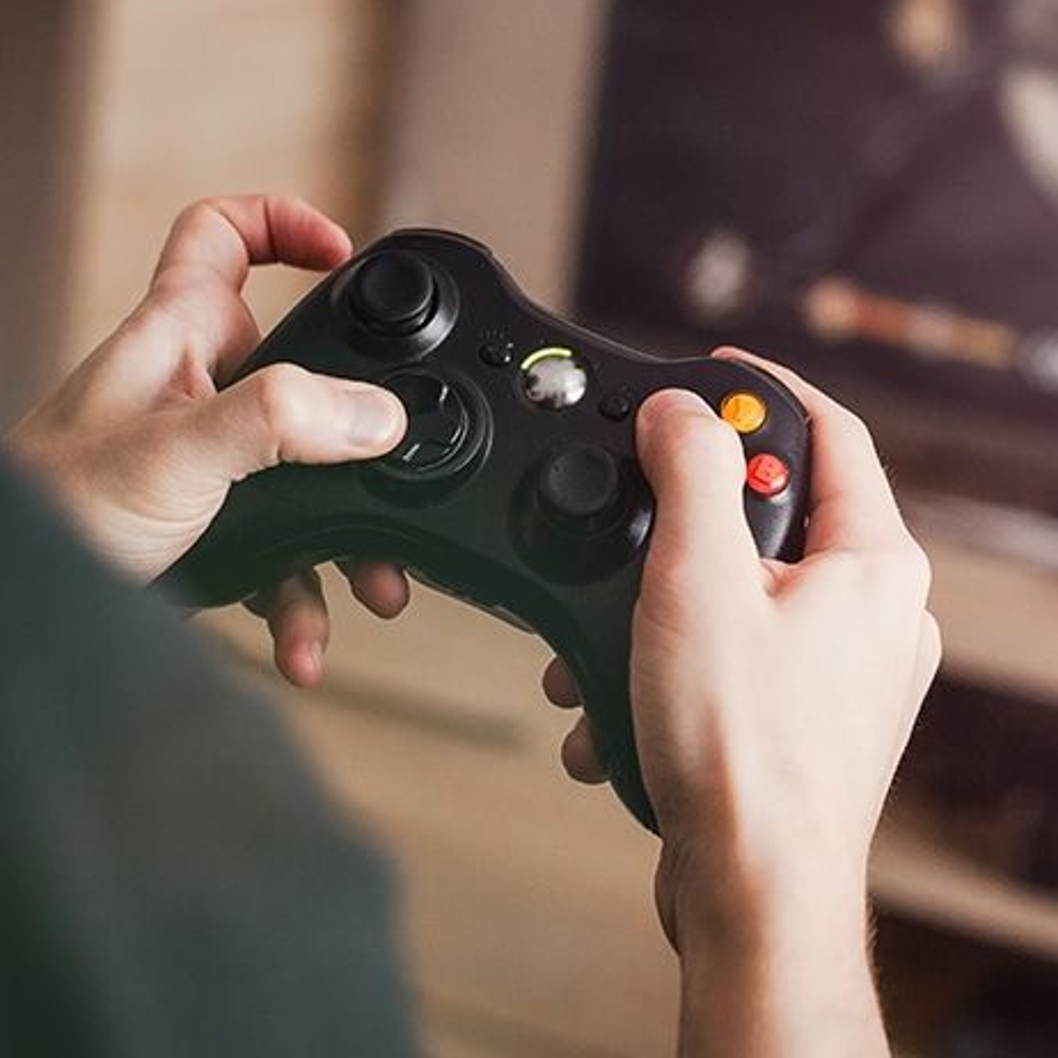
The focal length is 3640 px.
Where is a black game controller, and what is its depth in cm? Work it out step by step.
Pixel: (498, 463)
Opposite edges: (237, 376), (800, 546)
Size in the image = √((800 − 237)² + (546 − 376)²) = 588 px
Physical size ≈ 13.5 cm
Distance from the camera = focal length × physical size ÷ size in the image = 3640 × 13.5 ÷ 588 = 83.6 cm
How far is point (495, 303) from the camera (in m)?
0.88
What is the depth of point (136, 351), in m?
0.84
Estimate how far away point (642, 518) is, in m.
0.82
